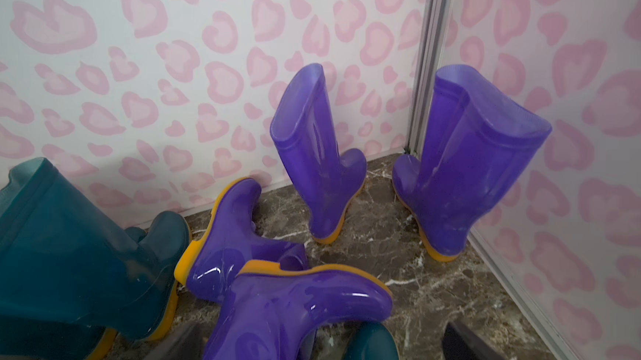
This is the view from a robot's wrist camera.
If you average the pixel positions of the corner purple boot near (483, 140) and the dark teal rain boot near (57, 265), is the result to the left or right of the corner purple boot near (483, 140)?
left
From this camera angle, which side of the dark teal rain boot near (57, 265) should you search to find the corner purple boot near (483, 140): left or right?
right
Sorting by position in the frame with the lowest in the image listed first, which of the dark teal rain boot near (57, 265) or the corner purple boot near (483, 140) comes first?
the dark teal rain boot
